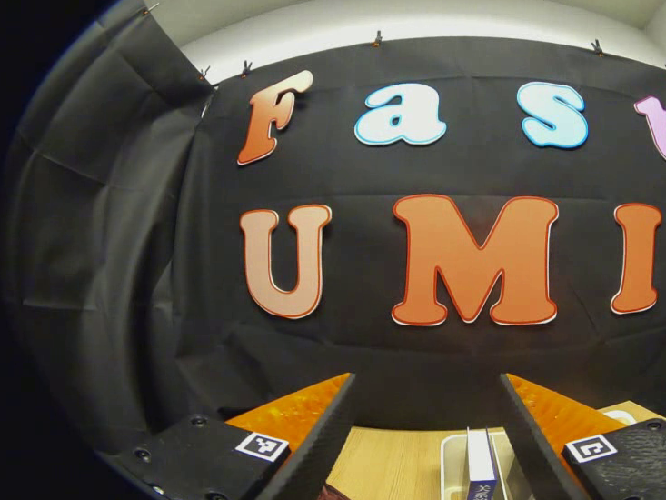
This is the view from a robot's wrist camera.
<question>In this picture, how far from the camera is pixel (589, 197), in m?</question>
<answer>0.484 metres</answer>
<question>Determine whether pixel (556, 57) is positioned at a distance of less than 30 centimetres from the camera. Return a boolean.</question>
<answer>False</answer>
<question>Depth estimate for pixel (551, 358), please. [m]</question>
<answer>0.520 metres</answer>
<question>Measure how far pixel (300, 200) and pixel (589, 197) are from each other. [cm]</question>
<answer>74.3 centimetres</answer>
